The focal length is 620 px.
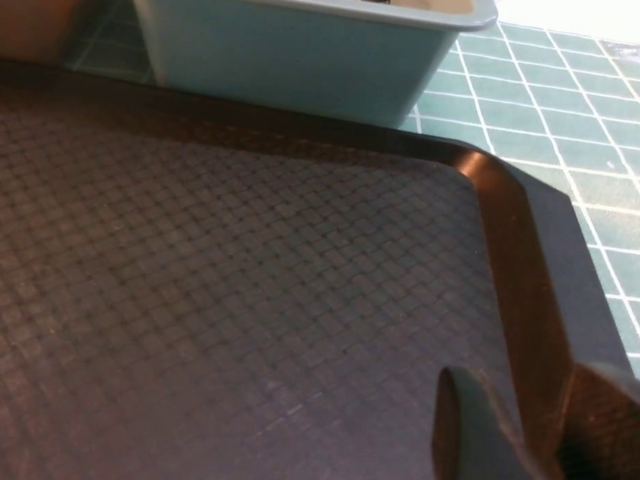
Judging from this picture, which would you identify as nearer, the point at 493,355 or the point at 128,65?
the point at 493,355

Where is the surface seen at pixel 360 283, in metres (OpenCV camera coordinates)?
(0.020, 0.022, 0.306)

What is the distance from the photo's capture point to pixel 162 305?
0.276m

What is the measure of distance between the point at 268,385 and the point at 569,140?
31.8 cm

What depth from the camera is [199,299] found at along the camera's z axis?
28.2 centimetres

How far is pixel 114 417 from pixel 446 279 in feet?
0.568

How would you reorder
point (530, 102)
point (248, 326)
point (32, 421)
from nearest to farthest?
point (32, 421) < point (248, 326) < point (530, 102)

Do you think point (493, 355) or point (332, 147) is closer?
point (493, 355)

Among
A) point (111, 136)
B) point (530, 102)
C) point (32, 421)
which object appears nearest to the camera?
point (32, 421)

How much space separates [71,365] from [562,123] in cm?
39.0

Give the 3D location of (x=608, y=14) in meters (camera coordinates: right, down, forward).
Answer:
(0.294, -0.230, 0.647)

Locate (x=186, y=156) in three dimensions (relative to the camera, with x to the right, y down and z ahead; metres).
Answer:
(-0.078, -0.049, 0.363)

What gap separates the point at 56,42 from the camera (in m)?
0.391

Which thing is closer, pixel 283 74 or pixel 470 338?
pixel 470 338

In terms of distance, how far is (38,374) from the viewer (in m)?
0.239

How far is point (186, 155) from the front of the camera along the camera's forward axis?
36.4 cm

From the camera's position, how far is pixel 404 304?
299 millimetres

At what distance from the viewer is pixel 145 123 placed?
38.3 centimetres

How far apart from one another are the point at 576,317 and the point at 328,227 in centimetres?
13.1

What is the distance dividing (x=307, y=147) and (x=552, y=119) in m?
0.206

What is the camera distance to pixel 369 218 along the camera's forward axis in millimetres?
346

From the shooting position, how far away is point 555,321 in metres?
0.267
